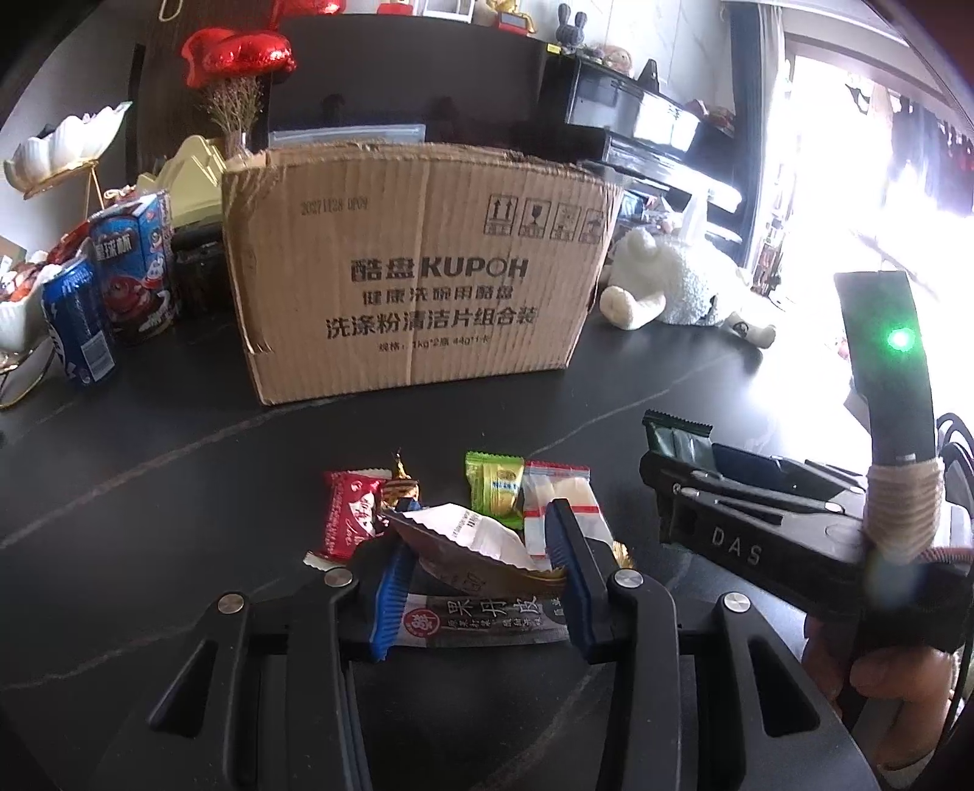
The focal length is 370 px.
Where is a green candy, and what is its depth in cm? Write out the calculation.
Position in the image: (496, 487)
Edges: (470, 489), (520, 491)
Apparent span = sqrt((520 - 470)^2 + (491 - 489)^2) = 50 px
Physical span: about 2.6 cm
Distance = focal length * physical span / apparent span = 370 * 2.6 / 50 = 19.2 cm
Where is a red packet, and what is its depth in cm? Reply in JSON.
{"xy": [353, 511], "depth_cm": 15.7}
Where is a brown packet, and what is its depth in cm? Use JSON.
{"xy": [467, 567], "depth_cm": 9.4}
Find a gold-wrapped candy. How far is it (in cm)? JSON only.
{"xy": [402, 480], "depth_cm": 18.0}
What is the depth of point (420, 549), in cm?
9.6
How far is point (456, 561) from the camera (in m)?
0.093
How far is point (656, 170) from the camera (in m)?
1.307
